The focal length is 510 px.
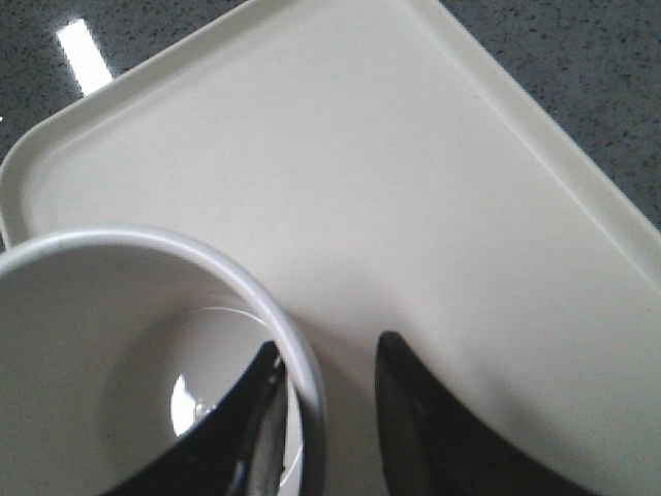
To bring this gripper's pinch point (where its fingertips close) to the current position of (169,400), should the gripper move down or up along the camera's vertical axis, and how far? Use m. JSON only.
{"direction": "down", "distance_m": 0.028}

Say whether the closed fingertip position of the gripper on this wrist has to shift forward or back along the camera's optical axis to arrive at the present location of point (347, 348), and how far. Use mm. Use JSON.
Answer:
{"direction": "forward", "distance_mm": 79}

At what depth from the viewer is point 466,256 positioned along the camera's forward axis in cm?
20.0

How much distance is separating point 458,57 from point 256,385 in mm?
189

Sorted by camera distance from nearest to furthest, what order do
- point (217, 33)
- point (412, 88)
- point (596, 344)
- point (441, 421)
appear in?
point (441, 421) → point (596, 344) → point (412, 88) → point (217, 33)

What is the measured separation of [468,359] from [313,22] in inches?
6.96

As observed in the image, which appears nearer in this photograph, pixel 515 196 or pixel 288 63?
pixel 515 196

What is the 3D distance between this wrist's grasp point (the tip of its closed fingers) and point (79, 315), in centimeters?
7.9

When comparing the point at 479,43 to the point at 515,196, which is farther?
the point at 479,43

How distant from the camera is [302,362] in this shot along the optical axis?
10.0cm

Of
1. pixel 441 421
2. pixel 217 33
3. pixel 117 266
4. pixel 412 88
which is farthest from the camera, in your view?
pixel 217 33

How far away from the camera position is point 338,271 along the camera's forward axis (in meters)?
0.21

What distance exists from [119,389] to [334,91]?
155 mm

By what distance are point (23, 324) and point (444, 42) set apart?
0.20m

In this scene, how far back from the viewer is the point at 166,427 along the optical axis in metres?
0.18

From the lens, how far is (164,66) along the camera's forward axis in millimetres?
254

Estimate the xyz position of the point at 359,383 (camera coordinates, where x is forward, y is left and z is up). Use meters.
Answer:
(0.191, -0.012, -0.055)

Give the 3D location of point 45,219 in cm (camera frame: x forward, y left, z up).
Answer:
(24.3, 13.3, 0.8)

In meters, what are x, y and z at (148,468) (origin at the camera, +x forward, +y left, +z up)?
(0.068, 0.024, -0.031)

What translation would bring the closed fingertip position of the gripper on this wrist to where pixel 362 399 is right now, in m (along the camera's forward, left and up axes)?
(0.072, -0.010, -0.028)

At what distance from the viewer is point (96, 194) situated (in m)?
0.24

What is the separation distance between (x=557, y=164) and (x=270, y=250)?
12.2 cm

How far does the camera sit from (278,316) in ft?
0.34

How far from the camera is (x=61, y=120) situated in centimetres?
25.0

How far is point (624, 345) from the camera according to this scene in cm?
17.8

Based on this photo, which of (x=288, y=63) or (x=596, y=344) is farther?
(x=288, y=63)

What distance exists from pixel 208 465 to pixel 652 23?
0.830 ft
